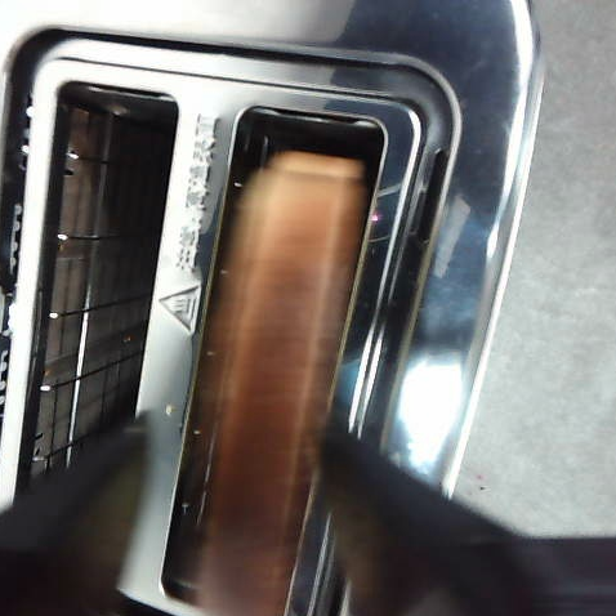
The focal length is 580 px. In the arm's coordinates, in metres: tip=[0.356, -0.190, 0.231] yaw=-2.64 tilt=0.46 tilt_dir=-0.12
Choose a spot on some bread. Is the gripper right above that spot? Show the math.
Bread: pixel (276, 373)
Where the gripper would land: (264, 427)
Error right in the image: about 0.003 m
Error up in the image: about 0.013 m
Image right, in the arm's axes = (cos(yaw), sin(yaw)) = (cos(-2.64), sin(-2.64)) = (-0.877, -0.481)
Image up, in the arm's axes = (-sin(yaw), cos(yaw)) = (0.481, -0.877)
Move = error right * image right + error up * image up = 0.003 * (-0.877, -0.481) + 0.013 * (0.481, -0.877) = (0.004, -0.013) m
Target = tip + move = (0.356, -0.190) + (0.004, -0.013) = (0.360, -0.203) m
Length of the move = sqrt(0.004^2 + (-0.013)^2) = 0.014 m
Lined up (within 0.02 m)? 0.014 < 0.02, so yes
